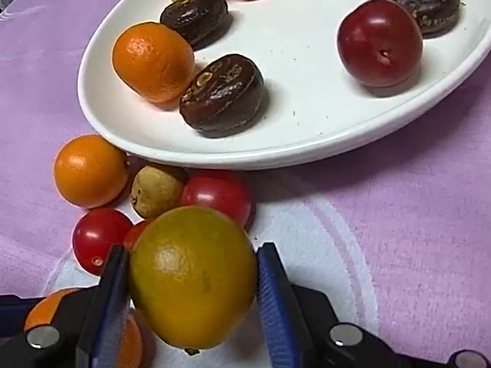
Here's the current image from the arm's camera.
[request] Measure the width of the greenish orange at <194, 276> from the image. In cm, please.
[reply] 3.7 centimetres
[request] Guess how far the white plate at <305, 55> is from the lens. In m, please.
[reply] 0.220 metres
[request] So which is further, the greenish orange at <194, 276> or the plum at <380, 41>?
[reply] the plum
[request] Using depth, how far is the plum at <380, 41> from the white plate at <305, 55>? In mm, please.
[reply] 64 millimetres
